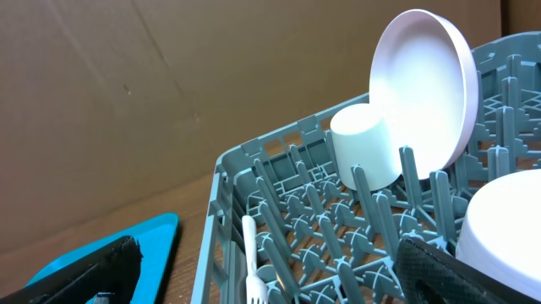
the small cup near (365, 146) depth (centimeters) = 29.4
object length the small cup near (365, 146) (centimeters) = 10.1
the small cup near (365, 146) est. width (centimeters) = 6.5
